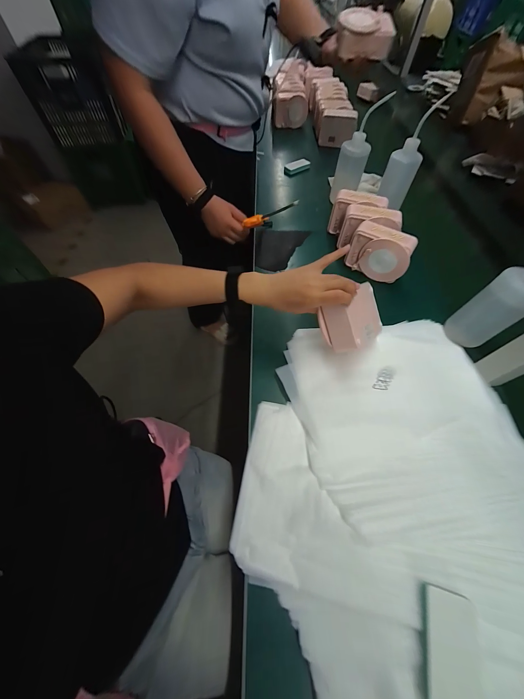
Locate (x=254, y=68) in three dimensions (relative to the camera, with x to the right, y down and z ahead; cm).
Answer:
(-1.7, -62.7, 54.4)

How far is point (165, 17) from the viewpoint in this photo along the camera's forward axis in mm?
414

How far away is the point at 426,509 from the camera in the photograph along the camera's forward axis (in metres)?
0.303

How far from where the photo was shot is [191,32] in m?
0.440

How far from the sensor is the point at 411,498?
31.2 centimetres

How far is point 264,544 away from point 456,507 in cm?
24.6

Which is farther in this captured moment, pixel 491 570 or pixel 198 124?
pixel 198 124

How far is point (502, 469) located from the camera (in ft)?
1.118

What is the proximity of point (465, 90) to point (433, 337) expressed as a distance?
1.315m

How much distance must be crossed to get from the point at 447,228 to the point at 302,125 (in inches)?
29.09

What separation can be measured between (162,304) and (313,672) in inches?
19.13

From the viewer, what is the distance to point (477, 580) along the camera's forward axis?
25.1 cm

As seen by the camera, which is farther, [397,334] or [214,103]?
[214,103]

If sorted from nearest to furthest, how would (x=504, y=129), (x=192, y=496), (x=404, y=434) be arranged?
(x=404, y=434)
(x=192, y=496)
(x=504, y=129)

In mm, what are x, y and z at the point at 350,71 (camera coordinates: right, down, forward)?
(455, -1420, 1247)

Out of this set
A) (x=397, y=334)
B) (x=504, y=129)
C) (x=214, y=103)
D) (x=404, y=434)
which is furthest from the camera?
(x=504, y=129)

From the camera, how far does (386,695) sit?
0.229m

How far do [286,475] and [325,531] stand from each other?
8.0cm

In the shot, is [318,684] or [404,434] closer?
[318,684]

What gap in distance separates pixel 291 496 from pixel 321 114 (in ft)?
3.851

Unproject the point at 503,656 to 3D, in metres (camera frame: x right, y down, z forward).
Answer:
(0.222, 0.283, 0.225)

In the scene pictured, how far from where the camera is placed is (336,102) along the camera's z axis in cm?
90.3

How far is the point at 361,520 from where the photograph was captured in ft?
0.972
